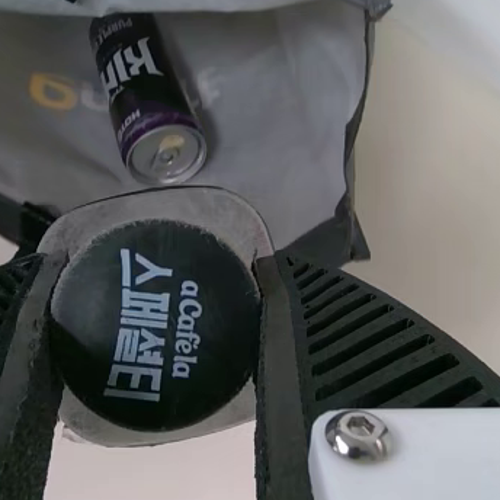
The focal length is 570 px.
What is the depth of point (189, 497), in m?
0.334
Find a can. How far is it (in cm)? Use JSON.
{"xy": [159, 130], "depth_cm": 36.3}
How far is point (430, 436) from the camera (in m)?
0.063
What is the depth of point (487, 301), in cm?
38.6
